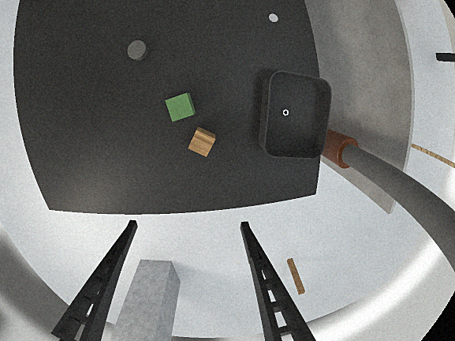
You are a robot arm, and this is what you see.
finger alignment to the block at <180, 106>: Left: 29mm; up: 60mm
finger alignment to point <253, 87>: Right: 125mm; up: 103mm
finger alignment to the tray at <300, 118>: Right: 245mm; up: 42mm
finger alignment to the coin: Right: 175mm; up: 278mm
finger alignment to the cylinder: Left: 127mm; up: 190mm
